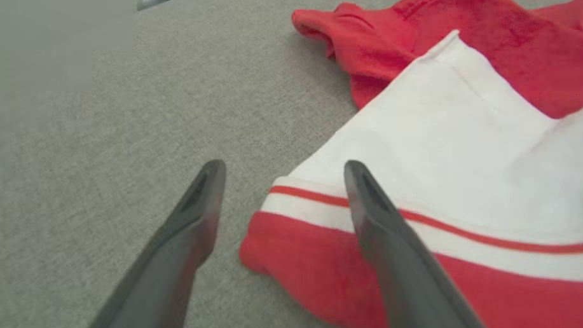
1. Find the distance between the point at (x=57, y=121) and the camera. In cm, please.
I'd estimate 17.6 centimetres.
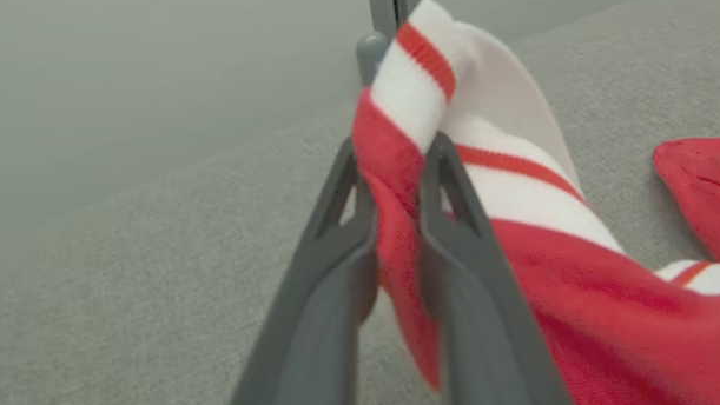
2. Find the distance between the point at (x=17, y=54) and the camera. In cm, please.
I'd estimate 43.7 centimetres.
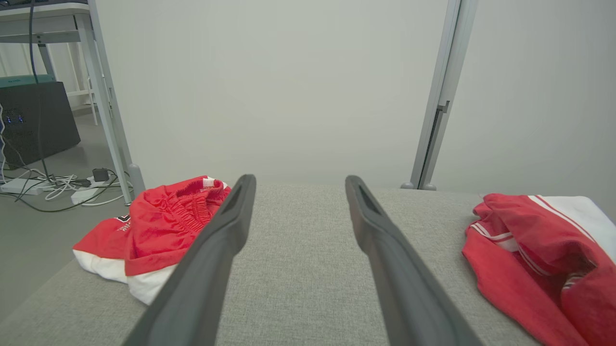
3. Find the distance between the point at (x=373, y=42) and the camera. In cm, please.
I'd estimate 61.3 centimetres.
